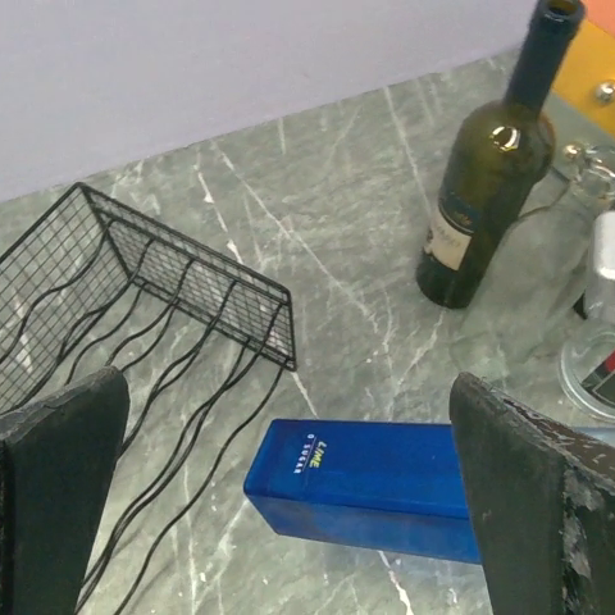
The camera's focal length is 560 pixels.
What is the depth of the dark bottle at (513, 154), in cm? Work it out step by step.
Physical size ≈ 7.1 cm
Edges: (461, 124), (545, 173)
Apparent size = √((545 − 461)² + (173 − 124)²) = 97 px
Depth = focal length × physical size ÷ apparent size = 560 × 7.1 ÷ 97 = 41.0 cm
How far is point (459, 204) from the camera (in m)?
0.441
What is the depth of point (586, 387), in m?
0.480
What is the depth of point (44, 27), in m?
0.501
